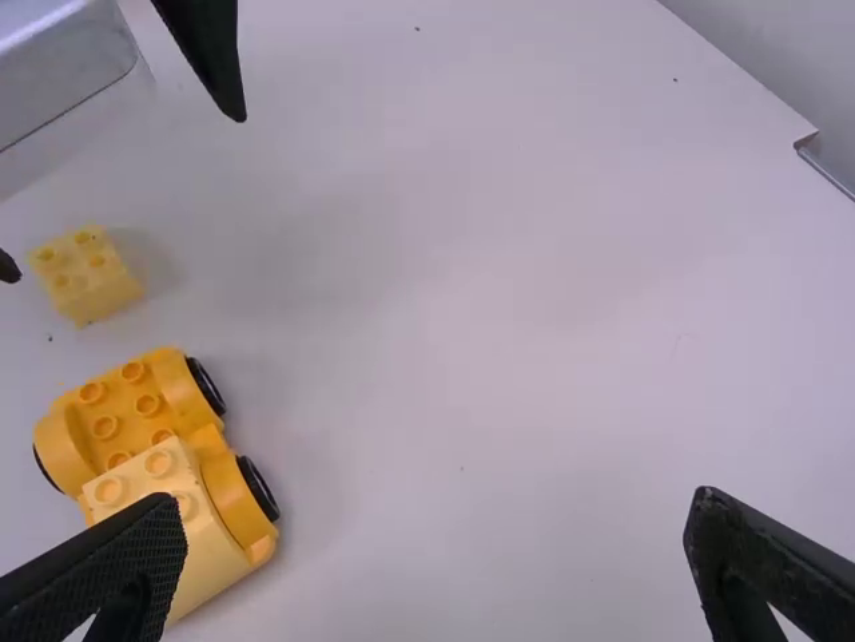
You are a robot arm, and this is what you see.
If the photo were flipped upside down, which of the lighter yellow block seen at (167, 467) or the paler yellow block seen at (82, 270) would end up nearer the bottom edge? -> The paler yellow block.
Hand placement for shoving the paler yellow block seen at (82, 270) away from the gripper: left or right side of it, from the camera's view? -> Right.
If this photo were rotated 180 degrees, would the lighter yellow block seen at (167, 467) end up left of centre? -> No.
